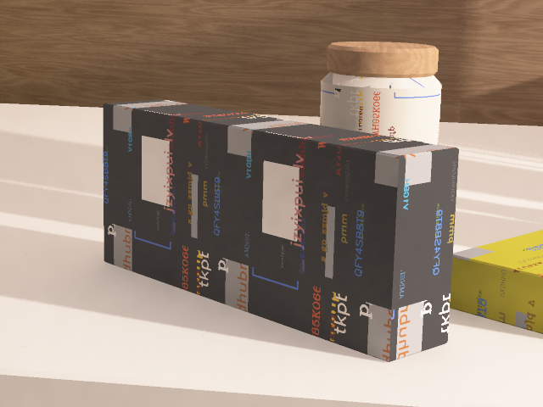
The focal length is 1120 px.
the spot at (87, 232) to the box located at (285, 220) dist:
8.3in.
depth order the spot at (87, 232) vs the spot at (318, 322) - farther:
The spot at (87, 232).
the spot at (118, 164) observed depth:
22.9in.
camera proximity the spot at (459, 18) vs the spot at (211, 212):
The spot at (211, 212).
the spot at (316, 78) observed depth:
136.4in.
